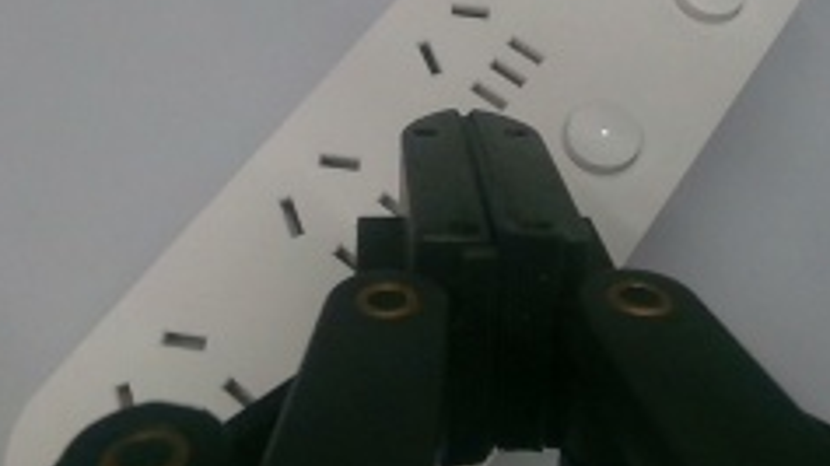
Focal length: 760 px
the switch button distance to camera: 15 cm.
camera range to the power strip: 14 cm.
